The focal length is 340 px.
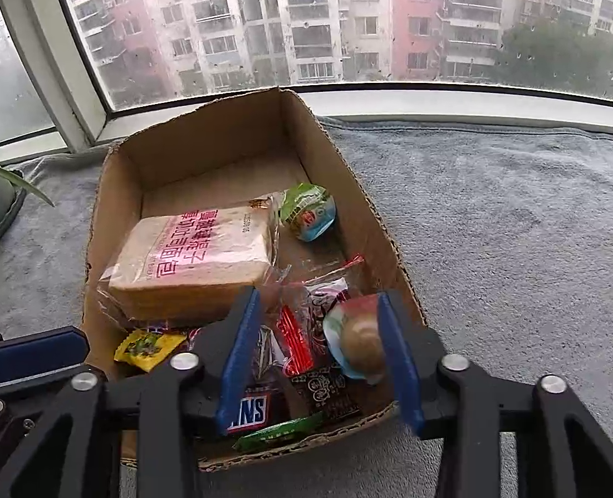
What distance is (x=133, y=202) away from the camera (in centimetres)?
27.4

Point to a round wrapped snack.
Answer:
(359, 339)

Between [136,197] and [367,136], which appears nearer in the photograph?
[136,197]

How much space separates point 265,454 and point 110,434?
0.234ft

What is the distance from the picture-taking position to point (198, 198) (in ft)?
0.950

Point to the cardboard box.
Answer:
(372, 213)

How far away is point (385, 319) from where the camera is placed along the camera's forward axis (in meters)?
0.107

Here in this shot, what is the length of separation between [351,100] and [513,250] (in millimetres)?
217

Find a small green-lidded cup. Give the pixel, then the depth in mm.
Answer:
(307,211), 238 mm

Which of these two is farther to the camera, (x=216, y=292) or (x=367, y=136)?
(x=367, y=136)

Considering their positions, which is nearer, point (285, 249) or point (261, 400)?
point (261, 400)

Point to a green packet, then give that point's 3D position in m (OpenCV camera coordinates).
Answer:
[278, 430], at (-0.014, 0.089, 0.151)

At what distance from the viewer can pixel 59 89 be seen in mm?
291

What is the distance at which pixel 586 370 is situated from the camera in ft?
0.531

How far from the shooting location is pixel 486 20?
24.9 cm

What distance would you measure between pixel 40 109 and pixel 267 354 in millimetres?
494

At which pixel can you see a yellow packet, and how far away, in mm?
(147, 346), 170 mm

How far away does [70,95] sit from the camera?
0.304 metres

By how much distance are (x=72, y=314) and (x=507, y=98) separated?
1.574 ft

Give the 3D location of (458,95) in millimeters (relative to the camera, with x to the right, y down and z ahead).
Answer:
(163, -160, 314)

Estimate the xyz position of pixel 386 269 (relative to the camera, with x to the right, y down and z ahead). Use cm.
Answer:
(4.2, 1.1, 17.7)

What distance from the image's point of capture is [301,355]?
0.163 metres
